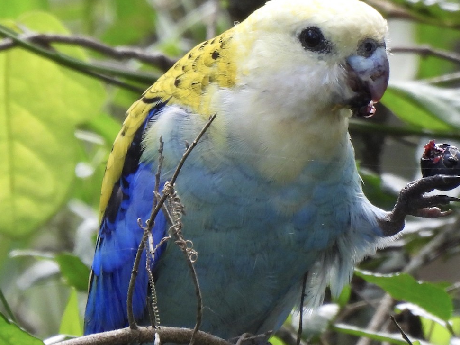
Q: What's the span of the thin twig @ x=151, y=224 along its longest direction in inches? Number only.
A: 2.3
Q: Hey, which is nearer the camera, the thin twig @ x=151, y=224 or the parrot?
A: thin twig
